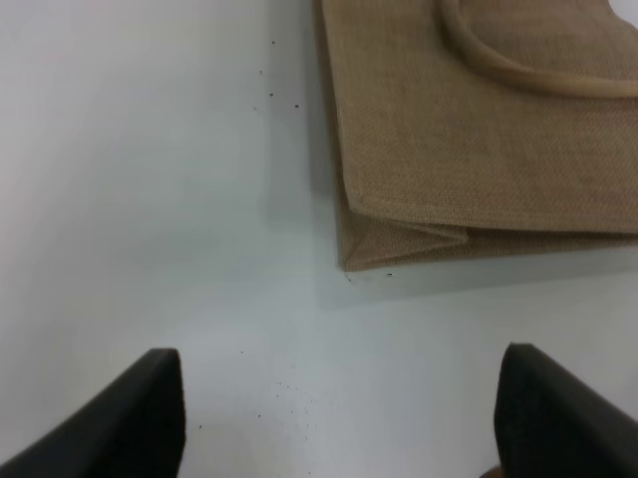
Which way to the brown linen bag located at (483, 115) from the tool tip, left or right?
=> right
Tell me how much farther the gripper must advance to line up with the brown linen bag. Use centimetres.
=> 28.7
